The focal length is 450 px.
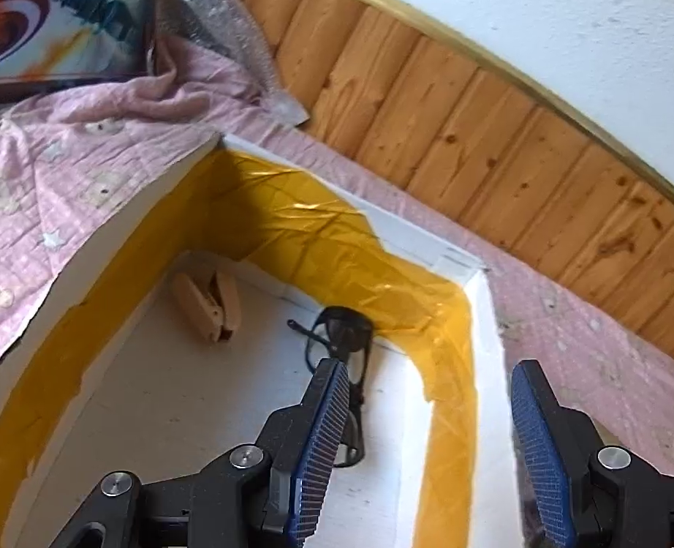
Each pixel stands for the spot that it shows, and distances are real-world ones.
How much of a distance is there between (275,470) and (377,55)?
23.38 inches

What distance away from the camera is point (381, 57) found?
56.5cm

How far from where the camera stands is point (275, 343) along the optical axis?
34.8 cm

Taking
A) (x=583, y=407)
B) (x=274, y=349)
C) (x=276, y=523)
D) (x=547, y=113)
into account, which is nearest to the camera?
(x=276, y=523)

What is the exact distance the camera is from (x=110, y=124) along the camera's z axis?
1.476ft

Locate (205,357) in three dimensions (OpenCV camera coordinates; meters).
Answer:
(-0.095, 0.059, 0.311)

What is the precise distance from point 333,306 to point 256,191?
11.3 centimetres

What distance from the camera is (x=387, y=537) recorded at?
0.26 m

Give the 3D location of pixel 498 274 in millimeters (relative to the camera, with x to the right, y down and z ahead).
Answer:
(215, 2, 576)

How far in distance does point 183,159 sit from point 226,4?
40.7 cm

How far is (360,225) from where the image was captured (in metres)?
0.33

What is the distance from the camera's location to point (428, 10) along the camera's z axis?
516mm

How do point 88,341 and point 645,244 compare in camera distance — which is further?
point 645,244

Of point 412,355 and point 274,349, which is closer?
point 274,349

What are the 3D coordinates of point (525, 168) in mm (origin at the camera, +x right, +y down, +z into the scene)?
(256, -146, 571)

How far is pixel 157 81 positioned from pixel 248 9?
0.651 ft

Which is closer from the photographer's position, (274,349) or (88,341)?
(88,341)

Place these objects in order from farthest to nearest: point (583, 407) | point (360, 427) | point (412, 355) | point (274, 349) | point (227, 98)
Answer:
point (227, 98) > point (583, 407) > point (412, 355) > point (274, 349) > point (360, 427)

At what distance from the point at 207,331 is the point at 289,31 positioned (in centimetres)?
47.3

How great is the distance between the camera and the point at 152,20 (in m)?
0.49

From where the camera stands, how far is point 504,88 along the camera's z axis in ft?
1.74

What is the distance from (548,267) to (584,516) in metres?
0.63

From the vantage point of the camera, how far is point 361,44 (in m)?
0.56
